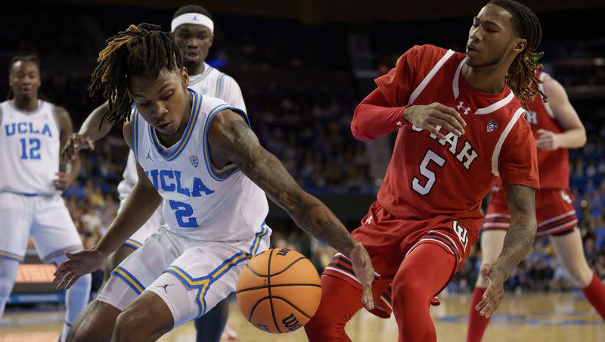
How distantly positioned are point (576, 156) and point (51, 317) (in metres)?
15.9

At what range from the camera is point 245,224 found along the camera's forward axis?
4039 mm

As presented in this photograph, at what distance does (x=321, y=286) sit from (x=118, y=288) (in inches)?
42.5

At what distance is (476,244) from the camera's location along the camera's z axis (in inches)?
671

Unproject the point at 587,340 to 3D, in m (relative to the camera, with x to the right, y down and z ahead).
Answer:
(2.83, 1.68, 7.32)

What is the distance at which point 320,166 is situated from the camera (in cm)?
2152

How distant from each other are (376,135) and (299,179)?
16.3 m

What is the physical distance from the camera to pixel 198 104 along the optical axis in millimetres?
3824

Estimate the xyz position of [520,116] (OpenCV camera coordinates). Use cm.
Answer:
(120, -30, 405)

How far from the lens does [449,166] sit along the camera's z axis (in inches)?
159

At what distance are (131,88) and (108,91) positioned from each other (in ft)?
0.81

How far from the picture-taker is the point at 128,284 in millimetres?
3883

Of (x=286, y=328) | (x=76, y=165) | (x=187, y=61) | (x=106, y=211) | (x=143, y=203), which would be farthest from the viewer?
(x=106, y=211)

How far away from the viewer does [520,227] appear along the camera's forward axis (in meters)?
3.82

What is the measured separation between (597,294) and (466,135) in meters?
2.80

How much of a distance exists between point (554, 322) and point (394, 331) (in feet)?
7.60

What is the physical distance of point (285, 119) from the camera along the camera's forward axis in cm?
2377

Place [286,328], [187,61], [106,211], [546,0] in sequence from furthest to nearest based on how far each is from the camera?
1. [546,0]
2. [106,211]
3. [187,61]
4. [286,328]

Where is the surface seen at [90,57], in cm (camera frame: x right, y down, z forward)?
(-600, -322, 2091)

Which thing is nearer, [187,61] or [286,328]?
[286,328]

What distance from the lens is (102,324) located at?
12.2 feet

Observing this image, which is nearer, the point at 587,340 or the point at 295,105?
the point at 587,340

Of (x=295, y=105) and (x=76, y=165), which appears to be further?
(x=295, y=105)
